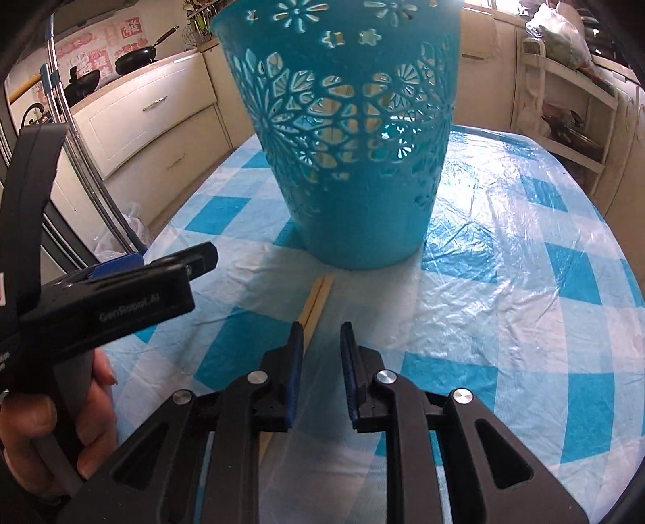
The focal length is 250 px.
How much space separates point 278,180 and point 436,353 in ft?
0.425

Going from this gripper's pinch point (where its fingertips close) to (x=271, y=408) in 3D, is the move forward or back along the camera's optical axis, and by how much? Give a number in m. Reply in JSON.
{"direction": "back", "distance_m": 0.060}

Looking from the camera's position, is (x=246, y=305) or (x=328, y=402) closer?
(x=328, y=402)

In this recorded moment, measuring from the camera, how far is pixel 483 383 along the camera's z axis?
0.323 feet

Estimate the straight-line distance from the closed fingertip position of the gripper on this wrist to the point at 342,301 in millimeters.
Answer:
28

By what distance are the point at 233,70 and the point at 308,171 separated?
63mm

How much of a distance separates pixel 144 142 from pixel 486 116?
1439 millimetres

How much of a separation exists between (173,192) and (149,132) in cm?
35.4

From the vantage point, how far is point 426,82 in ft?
0.221

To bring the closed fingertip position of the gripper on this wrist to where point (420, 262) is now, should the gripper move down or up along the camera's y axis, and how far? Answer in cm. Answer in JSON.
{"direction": "up", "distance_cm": 4.1}

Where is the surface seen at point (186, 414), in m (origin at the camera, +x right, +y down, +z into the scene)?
(-0.041, 0.044, 0.058)

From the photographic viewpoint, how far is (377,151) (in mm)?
91

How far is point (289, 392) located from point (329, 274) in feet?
0.315

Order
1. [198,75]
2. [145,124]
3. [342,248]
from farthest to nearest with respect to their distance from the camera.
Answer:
[198,75], [145,124], [342,248]

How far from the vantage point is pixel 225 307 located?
0.516 ft

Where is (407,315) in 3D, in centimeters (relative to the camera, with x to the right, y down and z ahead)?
(4.8, 2.6, 13.4)

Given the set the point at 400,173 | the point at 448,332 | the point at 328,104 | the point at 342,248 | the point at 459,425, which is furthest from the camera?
the point at 342,248

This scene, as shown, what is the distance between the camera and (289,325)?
142mm

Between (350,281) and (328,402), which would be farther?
(350,281)

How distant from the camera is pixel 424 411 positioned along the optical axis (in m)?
0.061

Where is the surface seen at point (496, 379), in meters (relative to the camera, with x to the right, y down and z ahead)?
(0.091, 0.058, 0.097)

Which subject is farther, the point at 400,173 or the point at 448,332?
the point at 448,332

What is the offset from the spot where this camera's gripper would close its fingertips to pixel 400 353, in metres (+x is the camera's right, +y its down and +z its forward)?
(0.040, 0.007, -0.009)

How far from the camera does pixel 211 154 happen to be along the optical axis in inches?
47.64

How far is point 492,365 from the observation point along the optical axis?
0.103m

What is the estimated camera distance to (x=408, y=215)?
125 millimetres

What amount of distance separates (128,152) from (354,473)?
1195 mm
